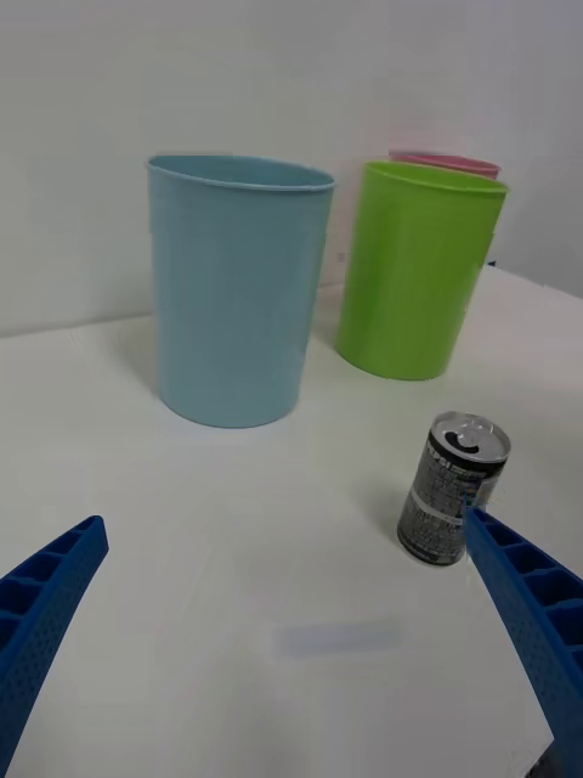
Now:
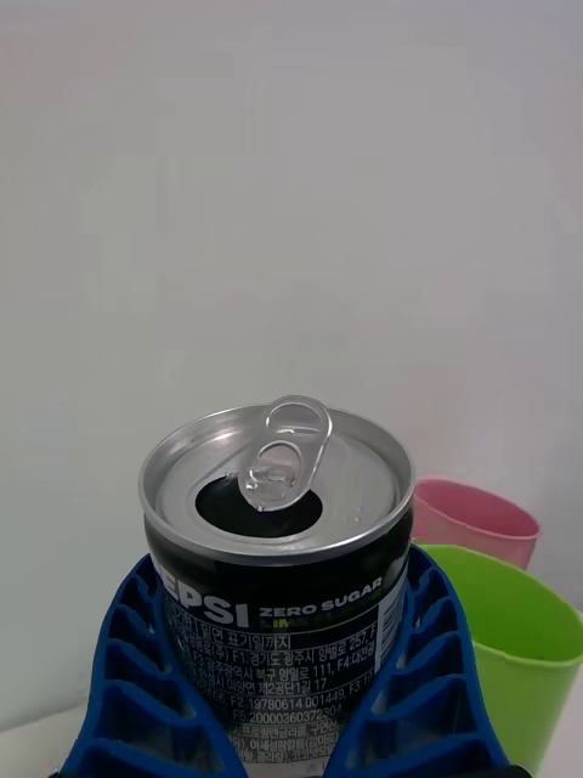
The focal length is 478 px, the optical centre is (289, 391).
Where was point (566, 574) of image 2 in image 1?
[544, 274]
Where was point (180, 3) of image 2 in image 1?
out of view
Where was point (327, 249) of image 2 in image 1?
out of view
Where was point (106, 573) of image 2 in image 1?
[133, 202]
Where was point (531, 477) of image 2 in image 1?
[511, 163]
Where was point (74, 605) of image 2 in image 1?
[114, 229]
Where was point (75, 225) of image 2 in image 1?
out of view
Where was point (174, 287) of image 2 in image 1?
out of view
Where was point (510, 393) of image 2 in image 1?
[491, 58]
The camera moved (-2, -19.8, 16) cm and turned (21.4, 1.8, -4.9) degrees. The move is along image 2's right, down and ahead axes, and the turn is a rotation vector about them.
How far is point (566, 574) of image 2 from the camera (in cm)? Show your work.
Same point in image 1: (544, 274)
Lens distortion: small
Without the rotation = (544, 274) rotated by (-21.4, -1.8, 4.9) degrees = (523, 476)
Disparity in y = 476 - 574 = -98 px
Pixels from centre = 476 - 391 = 85 px
Depth = (focal length × move down - pixels from centre × move ahead) / disparity = (478 × (-19.8) - 85 × 16) / (-98) = (-9464.4 - 1360) / (-98) = -10824.4 / (-98) = 110.5 cm
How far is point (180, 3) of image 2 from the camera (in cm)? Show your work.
Same point in image 1: out of view, so can't triangulate
Depth ≈ 36.8 cm
